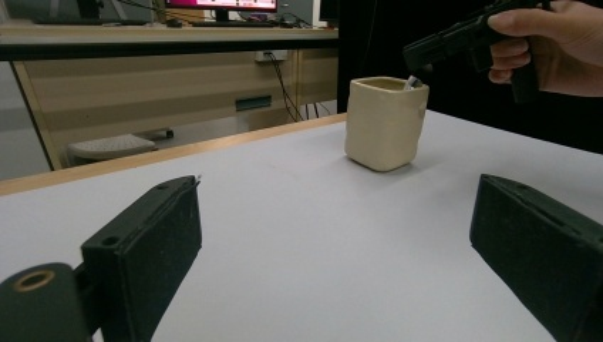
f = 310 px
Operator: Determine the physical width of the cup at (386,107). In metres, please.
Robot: Probably around 0.095 meters.
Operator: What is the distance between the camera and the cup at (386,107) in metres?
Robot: The cup at (386,107) sits about 0.364 meters away.
